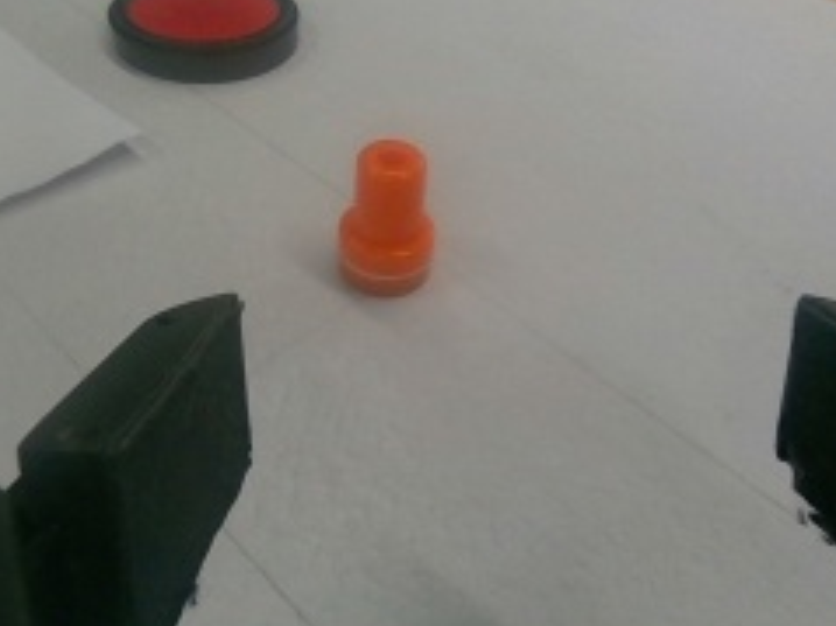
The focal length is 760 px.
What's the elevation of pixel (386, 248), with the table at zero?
Approximately 0.015 m.
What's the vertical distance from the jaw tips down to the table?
Approximately 0.066 m.
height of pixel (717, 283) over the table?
Approximately 0.000 m.
